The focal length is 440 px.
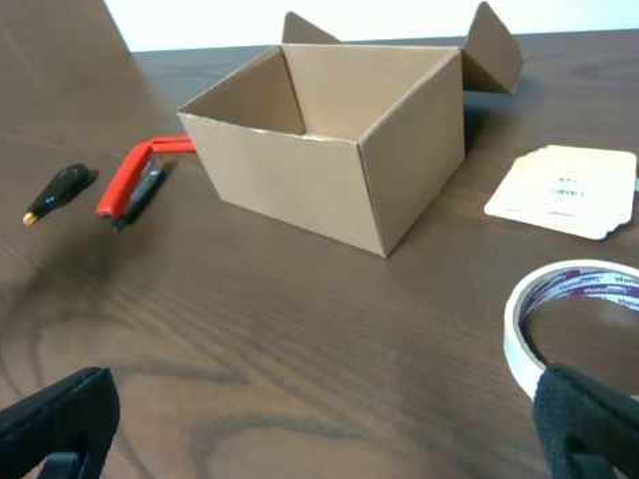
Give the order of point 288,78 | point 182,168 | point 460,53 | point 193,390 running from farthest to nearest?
point 182,168
point 288,78
point 460,53
point 193,390

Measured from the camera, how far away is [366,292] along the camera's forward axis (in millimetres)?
306

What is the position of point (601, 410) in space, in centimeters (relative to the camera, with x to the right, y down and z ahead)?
(4.8, 2.9, 7.3)

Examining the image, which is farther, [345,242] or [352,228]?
[345,242]

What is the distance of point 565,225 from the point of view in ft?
0.96

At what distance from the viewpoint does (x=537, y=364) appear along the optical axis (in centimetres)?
20.4

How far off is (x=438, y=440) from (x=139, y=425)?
0.598 feet

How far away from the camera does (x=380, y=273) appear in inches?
12.42

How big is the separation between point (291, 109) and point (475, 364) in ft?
1.06

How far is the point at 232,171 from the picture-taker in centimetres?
36.3

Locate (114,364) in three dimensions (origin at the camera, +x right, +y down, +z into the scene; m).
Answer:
(-0.148, 0.090, 0.318)

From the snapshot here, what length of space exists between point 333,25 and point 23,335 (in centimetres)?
59.0

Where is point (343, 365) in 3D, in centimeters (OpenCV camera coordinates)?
(1.5, 7.7, 26.9)

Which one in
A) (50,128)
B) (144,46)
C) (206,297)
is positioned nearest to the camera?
(206,297)

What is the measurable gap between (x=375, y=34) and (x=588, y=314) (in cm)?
54.2

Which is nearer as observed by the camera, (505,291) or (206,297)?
(505,291)

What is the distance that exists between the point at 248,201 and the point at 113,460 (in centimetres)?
21.8

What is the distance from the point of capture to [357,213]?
30.0 centimetres

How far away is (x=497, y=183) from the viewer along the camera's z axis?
35.4 centimetres

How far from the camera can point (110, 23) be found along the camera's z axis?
0.97m

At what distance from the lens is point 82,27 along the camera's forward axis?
0.93 metres

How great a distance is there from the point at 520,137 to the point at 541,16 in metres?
0.24

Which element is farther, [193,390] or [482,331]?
[193,390]
